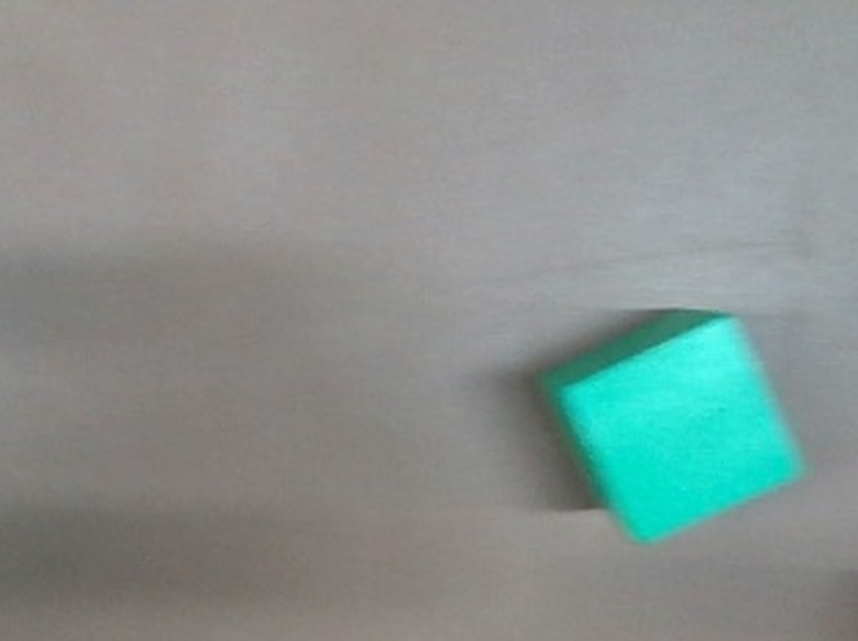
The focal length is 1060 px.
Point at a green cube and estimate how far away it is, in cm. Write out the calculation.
Pixel: (672, 420)
Edges: (583, 469), (765, 379)
Span in pixels = √((765 − 583)² + (469 − 379)²) = 203 px
True span ≈ 5.2 cm
Distance from the camera = focal length × true span ÷ span in pixels = 1060 × 5.2 ÷ 203 = 27.2 cm
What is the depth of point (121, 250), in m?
0.334
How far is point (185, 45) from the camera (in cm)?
32.5
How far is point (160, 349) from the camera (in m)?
0.337
